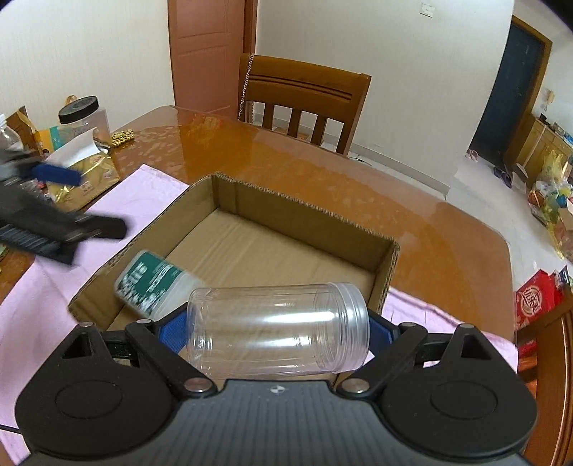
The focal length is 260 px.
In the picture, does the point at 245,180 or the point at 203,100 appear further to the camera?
the point at 203,100

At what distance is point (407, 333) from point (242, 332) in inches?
2.68

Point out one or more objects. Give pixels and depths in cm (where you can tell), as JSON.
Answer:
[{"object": "cotton swab box", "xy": [152, 285], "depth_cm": 23.9}, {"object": "gold bag", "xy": [87, 175], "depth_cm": 36.6}, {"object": "black-lidded jar", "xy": [83, 117], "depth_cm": 36.8}, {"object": "glossy wooden table", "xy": [322, 171], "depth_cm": 47.8}, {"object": "cardboard box", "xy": [307, 211], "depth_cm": 31.1}, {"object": "clear plastic jar", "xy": [278, 333]}]

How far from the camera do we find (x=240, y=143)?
526 millimetres

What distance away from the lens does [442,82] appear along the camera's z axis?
127.3 cm

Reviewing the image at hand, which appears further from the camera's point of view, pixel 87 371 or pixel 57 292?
pixel 57 292

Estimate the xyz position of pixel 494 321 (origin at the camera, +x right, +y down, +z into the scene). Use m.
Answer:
(0.329, 0.113, 0.292)

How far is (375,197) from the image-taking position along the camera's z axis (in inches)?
17.48

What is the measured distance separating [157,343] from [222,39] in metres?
2.083

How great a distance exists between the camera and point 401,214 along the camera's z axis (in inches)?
16.61

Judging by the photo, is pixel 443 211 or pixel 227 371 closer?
pixel 227 371

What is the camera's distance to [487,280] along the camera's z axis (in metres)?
0.341

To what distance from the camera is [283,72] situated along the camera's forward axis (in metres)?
0.663

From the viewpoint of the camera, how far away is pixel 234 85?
1.862 m

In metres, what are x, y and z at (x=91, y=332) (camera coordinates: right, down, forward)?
(-0.064, 0.030, 0.073)

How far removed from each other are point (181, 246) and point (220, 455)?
0.317 metres

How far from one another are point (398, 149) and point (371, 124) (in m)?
0.280

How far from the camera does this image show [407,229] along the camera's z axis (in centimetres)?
39.8
